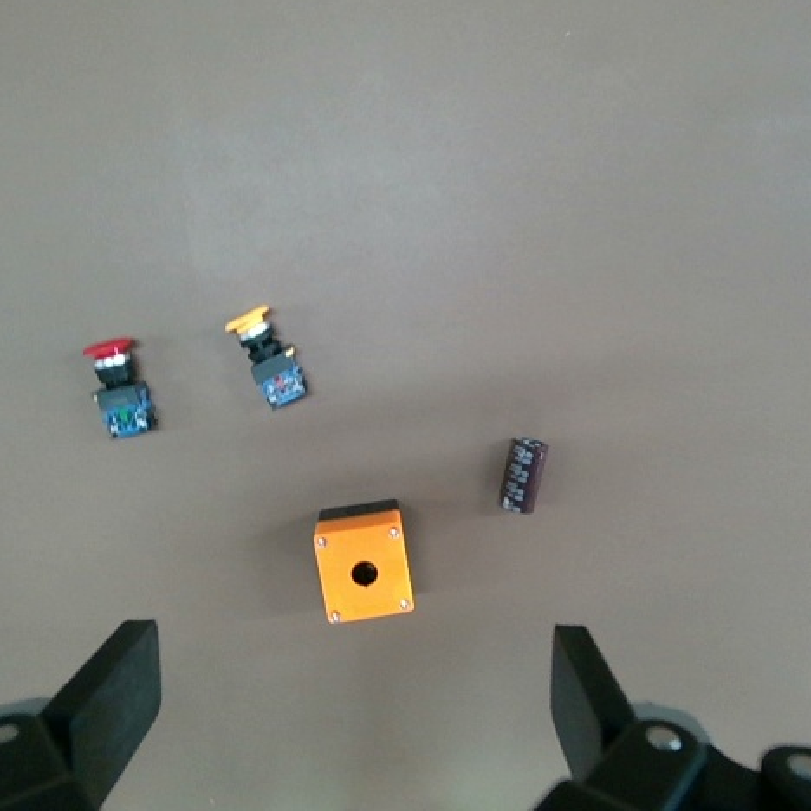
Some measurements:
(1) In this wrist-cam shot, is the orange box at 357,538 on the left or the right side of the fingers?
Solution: Left.
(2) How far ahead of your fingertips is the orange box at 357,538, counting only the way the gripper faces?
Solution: About 37.0 centimeters.
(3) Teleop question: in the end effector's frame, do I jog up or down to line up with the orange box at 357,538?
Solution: Down.
